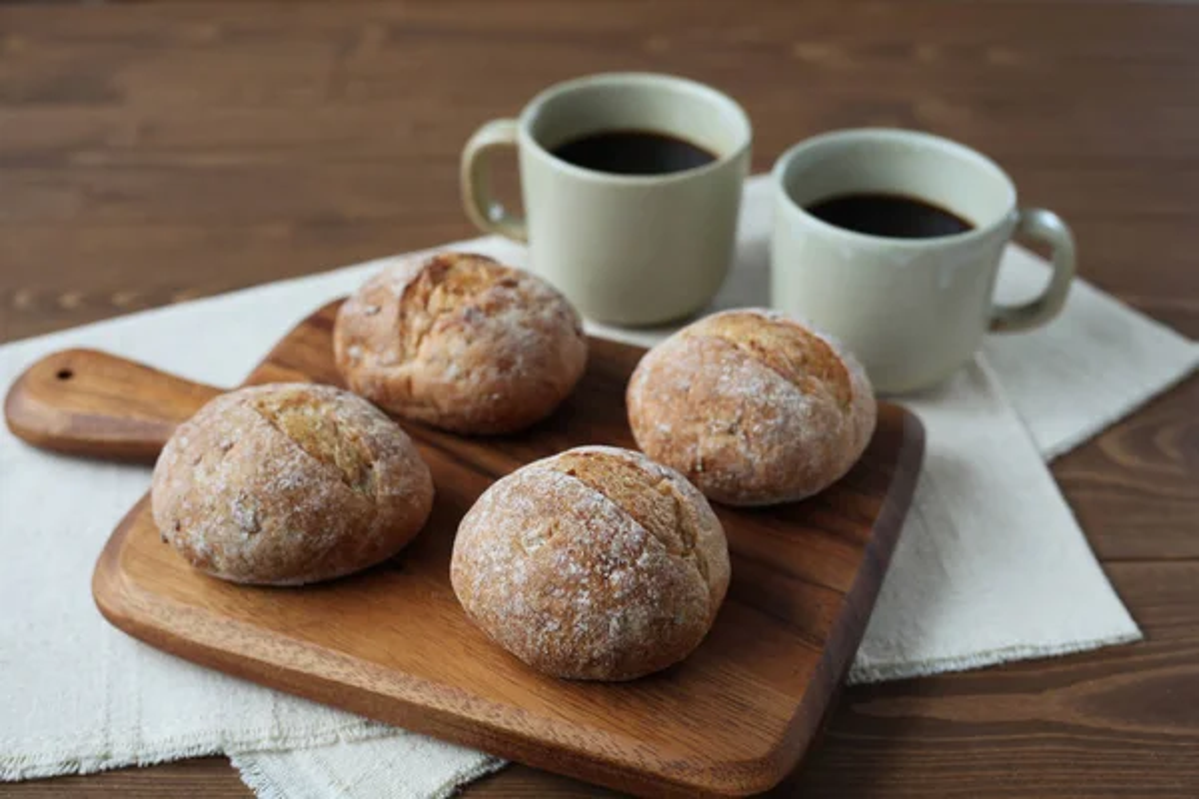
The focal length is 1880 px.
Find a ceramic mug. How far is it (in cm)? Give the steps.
Location: (904, 276)
Edge pixels: (776, 204), (1060, 308)
Apparent span = √((1060 - 776)² + (308 - 204)²) = 302 px
True span ≈ 10.3 cm
Distance from the camera = focal length · true span / apparent span = 1880 · 10.3 / 302 = 64.1 cm
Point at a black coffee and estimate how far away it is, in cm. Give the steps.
Location: (888, 216)
Edge pixels: (806, 208), (972, 226)
Apparent span = √((972 - 806)² + (226 - 208)²) = 167 px
True span ≈ 5.8 cm
Distance from the camera = focal length · true span / apparent span = 1880 · 5.8 / 167 = 65.3 cm
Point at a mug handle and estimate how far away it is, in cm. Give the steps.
Location: (1058, 282)
Edge pixels: (1024, 328), (1056, 214)
Apparent span = √((1056 - 1024)² + (328 - 214)²) = 118 px
True span ≈ 4.1 cm
Distance from the camera = focal length · true span / apparent span = 1880 · 4.1 / 118 = 65.3 cm
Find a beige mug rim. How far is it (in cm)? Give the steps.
Location: (894, 138)
Edge pixels: (770, 172), (1016, 202)
Apparent span = √((1016 - 770)² + (202 - 172)²) = 248 px
True span ≈ 8.7 cm
Distance from the camera = focal length · true span / apparent span = 1880 · 8.7 / 248 = 66.0 cm
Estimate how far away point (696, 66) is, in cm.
87.7
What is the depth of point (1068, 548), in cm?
59.3
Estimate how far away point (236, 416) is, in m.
0.561
